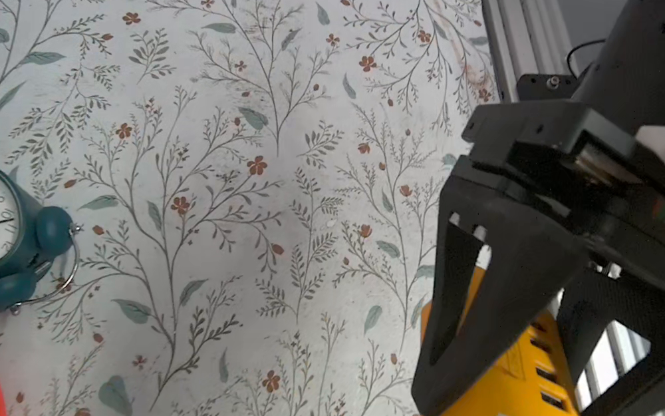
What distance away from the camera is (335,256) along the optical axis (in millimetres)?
388

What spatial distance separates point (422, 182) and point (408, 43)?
157mm

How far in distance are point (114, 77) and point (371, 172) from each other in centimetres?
25.9

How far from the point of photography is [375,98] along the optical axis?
17.83 inches

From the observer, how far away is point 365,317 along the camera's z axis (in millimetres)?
369

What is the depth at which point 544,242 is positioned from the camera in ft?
0.394

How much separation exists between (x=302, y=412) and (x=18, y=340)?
0.218 meters

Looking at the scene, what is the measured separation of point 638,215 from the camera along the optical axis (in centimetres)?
11.7

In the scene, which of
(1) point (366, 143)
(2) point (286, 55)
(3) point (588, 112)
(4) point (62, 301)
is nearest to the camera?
(3) point (588, 112)

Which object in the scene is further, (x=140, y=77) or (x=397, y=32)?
(x=397, y=32)

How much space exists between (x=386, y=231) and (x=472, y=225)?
0.836ft

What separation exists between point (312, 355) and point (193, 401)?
0.092 meters

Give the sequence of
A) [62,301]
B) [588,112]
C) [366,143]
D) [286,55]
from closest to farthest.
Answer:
[588,112]
[62,301]
[366,143]
[286,55]

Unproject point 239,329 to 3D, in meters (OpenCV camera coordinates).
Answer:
(-0.073, 0.091, 0.361)

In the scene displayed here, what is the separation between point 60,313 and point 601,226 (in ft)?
1.242

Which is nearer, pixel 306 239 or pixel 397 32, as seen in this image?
pixel 306 239

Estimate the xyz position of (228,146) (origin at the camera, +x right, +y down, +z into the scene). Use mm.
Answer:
(-95, -53, 422)

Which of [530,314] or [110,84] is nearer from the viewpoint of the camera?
[530,314]

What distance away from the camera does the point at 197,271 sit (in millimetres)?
377

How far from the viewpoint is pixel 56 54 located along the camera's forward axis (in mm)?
450

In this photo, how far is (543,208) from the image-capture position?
134mm

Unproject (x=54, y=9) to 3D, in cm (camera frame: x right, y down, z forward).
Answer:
(-27.7, -18.6, 47.1)

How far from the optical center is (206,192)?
0.404m
